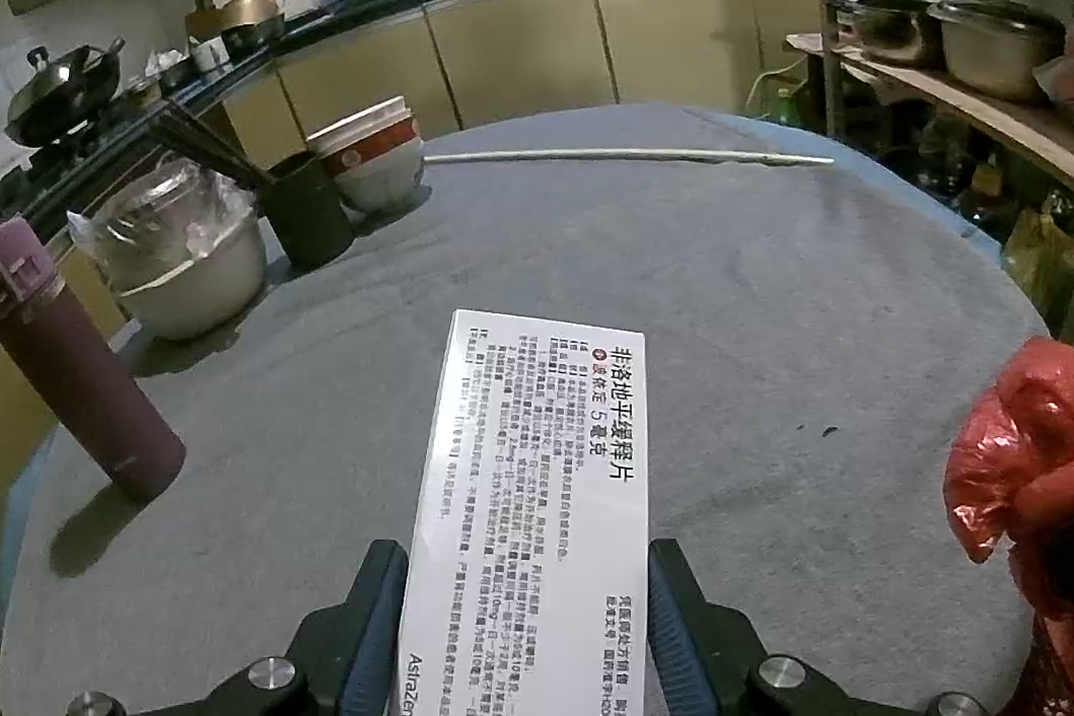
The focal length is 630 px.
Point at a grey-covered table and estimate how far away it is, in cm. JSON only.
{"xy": [723, 309], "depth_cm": 38.9}
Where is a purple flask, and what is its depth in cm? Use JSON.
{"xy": [64, 360], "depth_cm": 32.3}
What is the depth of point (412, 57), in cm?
141.0
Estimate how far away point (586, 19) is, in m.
1.353
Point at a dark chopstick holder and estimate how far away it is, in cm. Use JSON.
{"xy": [307, 208], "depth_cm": 56.2}
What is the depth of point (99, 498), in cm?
41.2
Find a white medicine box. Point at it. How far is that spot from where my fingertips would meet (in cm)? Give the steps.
Where the fingertips would meet: at (516, 559), depth ≈ 13.1 cm
White medicine box: at (530, 573), depth ≈ 11.1 cm
Ahead = object depth − fingertip depth = 11.1 − 13.1 = -2.0 cm
Right of the fingertips ≈ 0.3 cm
Down from the fingertips ≈ -0.3 cm
Distance = √(ahead² + right² + down²) = √((-2.0)² + 0.3² + (-0.3)²) = 2.0 cm
